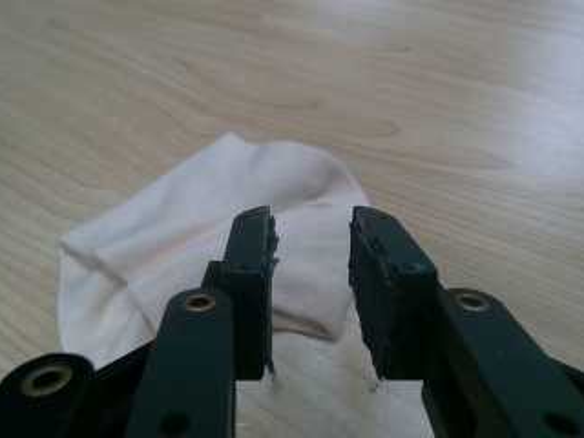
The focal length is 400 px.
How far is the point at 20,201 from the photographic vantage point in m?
0.182

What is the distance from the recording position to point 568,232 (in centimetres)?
15.3

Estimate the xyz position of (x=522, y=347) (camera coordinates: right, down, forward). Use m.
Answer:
(0.034, 0.019, 0.059)

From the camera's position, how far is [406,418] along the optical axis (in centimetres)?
12.1

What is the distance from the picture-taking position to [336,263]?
135 millimetres

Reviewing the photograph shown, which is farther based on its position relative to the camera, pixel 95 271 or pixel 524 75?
pixel 524 75

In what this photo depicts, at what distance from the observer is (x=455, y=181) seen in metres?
0.170

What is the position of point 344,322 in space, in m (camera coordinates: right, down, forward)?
(0.018, 0.036, 0.139)

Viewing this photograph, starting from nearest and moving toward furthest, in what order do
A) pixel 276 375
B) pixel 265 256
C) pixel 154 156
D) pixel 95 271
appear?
pixel 265 256, pixel 276 375, pixel 95 271, pixel 154 156

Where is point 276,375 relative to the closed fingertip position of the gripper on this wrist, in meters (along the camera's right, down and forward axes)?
(-0.011, 0.045, 0.018)

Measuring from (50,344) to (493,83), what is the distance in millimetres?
232

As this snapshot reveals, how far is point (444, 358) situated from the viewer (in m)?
0.069

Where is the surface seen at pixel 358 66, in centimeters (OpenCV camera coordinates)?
(3.7, -8.4, 21.9)

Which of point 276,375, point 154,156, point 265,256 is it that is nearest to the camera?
point 265,256

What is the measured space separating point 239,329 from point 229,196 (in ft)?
0.288

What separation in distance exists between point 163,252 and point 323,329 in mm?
69

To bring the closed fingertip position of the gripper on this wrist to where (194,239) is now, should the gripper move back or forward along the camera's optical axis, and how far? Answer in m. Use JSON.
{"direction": "forward", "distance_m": 0.030}

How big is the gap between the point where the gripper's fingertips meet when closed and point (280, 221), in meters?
0.038

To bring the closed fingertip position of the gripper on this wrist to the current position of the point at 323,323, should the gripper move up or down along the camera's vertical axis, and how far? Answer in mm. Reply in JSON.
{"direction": "down", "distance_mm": 30}

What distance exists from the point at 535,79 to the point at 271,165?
0.486ft

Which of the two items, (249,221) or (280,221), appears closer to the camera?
(249,221)

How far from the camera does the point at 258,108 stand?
8.11 inches

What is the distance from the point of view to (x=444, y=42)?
22.6cm

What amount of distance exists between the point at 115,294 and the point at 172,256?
32 mm

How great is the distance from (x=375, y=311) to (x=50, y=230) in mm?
154

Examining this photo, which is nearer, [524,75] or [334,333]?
[334,333]

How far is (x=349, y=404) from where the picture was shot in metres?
0.124
